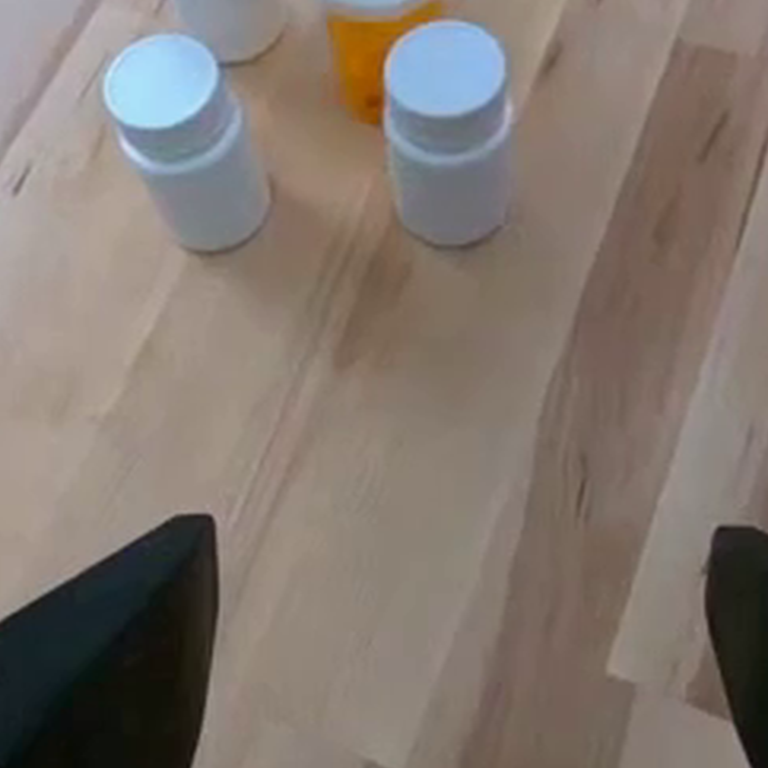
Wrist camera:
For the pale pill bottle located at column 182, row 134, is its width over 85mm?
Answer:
no
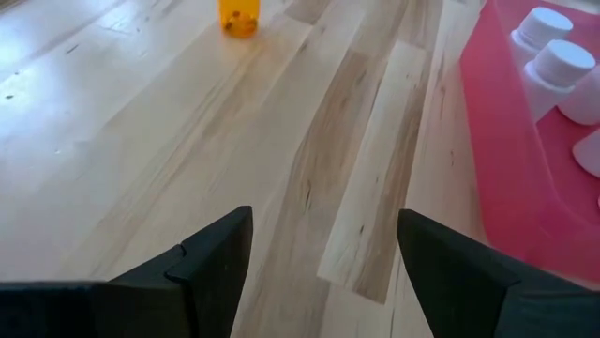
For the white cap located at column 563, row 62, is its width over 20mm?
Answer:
yes
